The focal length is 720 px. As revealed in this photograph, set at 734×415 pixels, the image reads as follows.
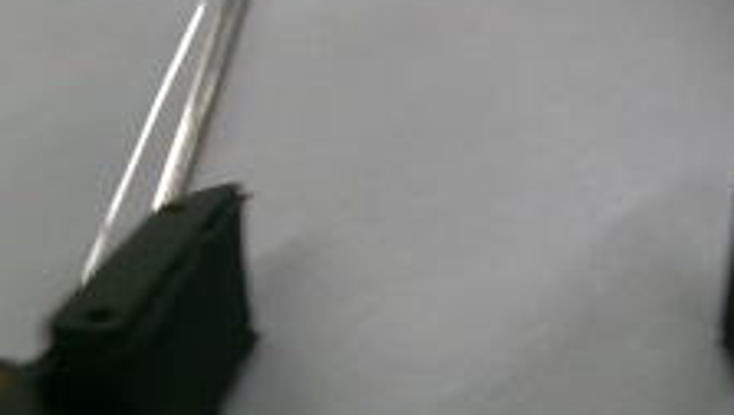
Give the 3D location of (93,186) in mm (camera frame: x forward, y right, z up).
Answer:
(127, -47, 4)

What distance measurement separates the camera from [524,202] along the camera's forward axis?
11.8cm

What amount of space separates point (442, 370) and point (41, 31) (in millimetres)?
99

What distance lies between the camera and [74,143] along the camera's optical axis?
0.130m

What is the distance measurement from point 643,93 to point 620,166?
0.016 metres

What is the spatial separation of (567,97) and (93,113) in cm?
8.5

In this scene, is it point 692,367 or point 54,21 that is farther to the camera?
point 54,21

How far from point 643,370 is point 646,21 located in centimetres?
6.6

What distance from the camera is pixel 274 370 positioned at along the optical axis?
0.111 meters

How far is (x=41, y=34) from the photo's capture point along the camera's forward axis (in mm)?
140

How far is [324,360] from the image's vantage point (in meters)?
0.110

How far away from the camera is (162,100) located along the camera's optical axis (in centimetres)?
13.2

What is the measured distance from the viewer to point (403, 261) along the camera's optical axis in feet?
0.379

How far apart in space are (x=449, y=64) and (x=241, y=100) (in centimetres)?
3.8

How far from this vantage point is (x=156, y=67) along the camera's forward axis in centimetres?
13.5

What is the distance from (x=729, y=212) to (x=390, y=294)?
0.058 meters

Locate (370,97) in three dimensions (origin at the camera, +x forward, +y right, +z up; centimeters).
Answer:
(12.8, 0.1, 2.0)

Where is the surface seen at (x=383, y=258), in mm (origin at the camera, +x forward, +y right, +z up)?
(116, 3, -8)

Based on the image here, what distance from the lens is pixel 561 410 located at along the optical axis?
10.5cm
